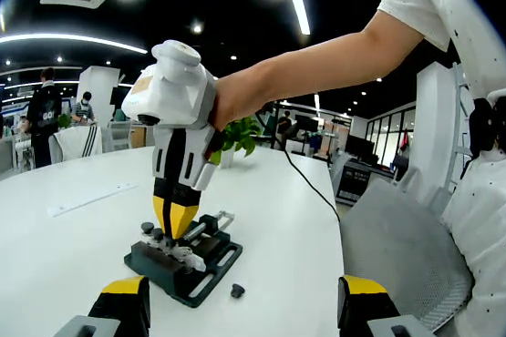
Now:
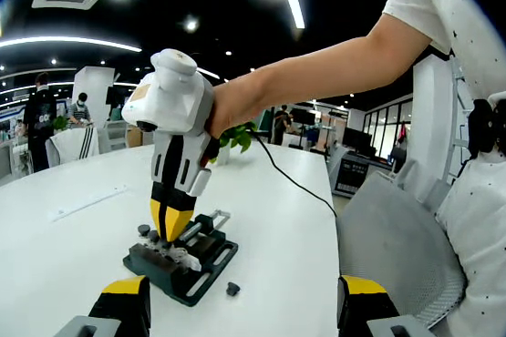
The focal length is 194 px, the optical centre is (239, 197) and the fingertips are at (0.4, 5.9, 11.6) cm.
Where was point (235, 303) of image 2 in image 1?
[239, 305]
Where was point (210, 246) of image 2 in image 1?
[214, 247]
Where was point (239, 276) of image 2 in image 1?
[243, 278]
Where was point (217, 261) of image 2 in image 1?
[221, 263]
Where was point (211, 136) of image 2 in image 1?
[216, 128]
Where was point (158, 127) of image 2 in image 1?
[160, 120]
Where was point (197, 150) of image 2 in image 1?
[201, 143]
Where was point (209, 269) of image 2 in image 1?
[213, 270]
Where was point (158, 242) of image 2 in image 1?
[162, 240]
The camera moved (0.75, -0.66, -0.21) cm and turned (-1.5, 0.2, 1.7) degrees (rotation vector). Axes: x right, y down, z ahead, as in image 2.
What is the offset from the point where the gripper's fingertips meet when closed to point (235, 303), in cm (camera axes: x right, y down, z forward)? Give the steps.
Same point in image 1: (239, 305)
Lens distortion: too large to triangulate
Estimated depth ≈ 22.6 cm
Right of the camera ≈ -0.6 cm
Down from the camera ≈ 13.8 cm
Offset = (right, down, depth) - fingertips = (-0.6, 13.8, 22.6) - (0.4, 5.9, 11.6) = (-1.0, 7.9, 11.0) cm
If I closed now, would that point be between the fingertips? no
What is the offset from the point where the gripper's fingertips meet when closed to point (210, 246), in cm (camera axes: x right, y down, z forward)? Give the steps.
Same point in image 1: (214, 247)
Lens distortion: small
Corrected for the turn = (214, 247) rotated by (1.5, -0.2, -1.7) degrees = (215, 242)
Disparity in x = 215 - 210 = 5 px, too small to triangulate
Estimated depth ≈ 29.3 cm
Right of the camera ≈ -4.7 cm
Down from the camera ≈ 7.6 cm
Offset = (right, down, depth) - fingertips = (-4.7, 7.6, 29.3) - (0.4, 5.9, 11.6) = (-5.1, 1.7, 17.7) cm
If I closed now, would that point be between the fingertips? no
